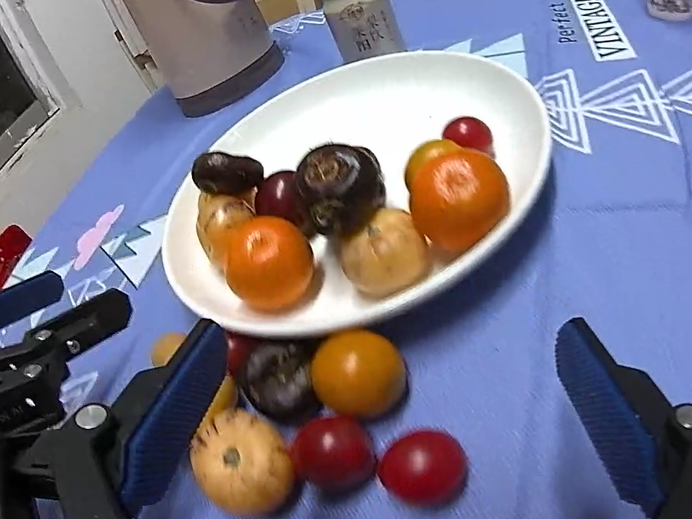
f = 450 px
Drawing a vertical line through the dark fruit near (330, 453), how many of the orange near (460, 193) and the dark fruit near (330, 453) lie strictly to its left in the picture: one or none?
none
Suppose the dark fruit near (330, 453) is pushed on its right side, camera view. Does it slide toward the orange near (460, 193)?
no
